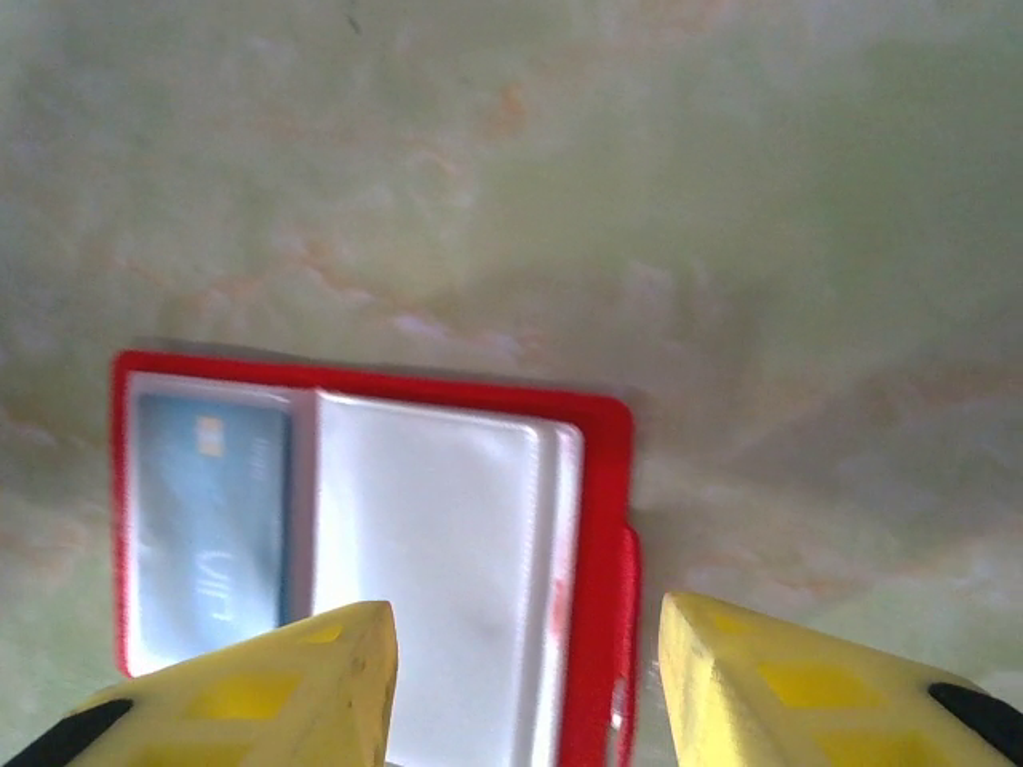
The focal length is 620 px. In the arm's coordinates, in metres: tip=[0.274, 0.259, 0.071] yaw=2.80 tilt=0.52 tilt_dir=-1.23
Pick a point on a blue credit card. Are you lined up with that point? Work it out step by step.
Blue credit card: at (211, 459)
Going straight down, the gripper lands at: (609, 527)
Gap right in the picture ≈ -0.111 m
Gap up in the picture ≈ 0.015 m
Picture right, in the arm's axes = (cos(yaw), sin(yaw)) = (cos(2.80), sin(2.80)) = (-0.942, 0.335)
Picture up, in the arm's axes = (-sin(yaw), cos(yaw)) = (-0.335, -0.942)
Move = gap right × picture right + gap up × picture up = -0.111 × (-0.942, 0.335) + 0.015 × (-0.335, -0.942) = (0.100, -0.051) m
Target = tip + move = (0.274, 0.259) + (0.100, -0.051) = (0.374, 0.208) m
Distance to move = √(0.100² + (-0.051)²) = 0.112 m
Lined up (within 0.02 m)? 0.112 ≥ 0.02, so no
